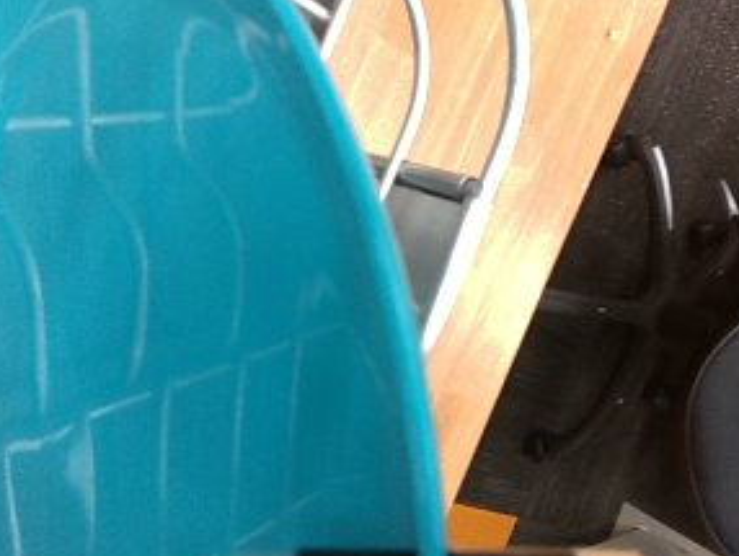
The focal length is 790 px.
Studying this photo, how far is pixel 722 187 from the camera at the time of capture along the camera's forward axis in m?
1.297

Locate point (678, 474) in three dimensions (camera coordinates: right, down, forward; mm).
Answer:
(756, 481, 1951)

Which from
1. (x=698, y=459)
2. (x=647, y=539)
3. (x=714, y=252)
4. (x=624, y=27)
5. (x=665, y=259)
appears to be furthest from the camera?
(x=647, y=539)

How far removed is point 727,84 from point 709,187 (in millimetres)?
216

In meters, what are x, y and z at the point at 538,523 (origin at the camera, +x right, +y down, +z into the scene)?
(0.361, 0.524, 1.695)

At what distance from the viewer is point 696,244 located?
5.659 ft

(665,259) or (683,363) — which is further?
(683,363)

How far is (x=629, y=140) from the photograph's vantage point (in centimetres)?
144.4

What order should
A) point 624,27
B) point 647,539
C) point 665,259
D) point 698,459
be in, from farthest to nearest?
point 647,539
point 665,259
point 698,459
point 624,27

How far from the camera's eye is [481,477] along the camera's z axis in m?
1.555

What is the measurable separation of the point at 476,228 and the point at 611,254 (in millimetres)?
1463

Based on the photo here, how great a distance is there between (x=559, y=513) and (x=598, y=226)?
25.18 inches

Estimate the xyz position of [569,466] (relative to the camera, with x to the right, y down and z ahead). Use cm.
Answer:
(43.0, 40.5, 170.4)

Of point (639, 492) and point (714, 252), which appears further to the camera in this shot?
point (639, 492)

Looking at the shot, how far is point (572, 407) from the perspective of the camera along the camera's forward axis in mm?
1651

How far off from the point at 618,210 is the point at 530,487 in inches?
23.37

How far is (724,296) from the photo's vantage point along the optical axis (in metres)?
1.630

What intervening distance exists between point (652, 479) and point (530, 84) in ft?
5.733

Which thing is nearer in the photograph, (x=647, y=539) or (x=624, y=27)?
(x=624, y=27)

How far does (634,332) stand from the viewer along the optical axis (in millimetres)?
1517

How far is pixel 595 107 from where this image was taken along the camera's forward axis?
38.2 centimetres

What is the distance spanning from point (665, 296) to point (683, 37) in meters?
0.511

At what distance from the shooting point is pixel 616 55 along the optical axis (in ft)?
1.251
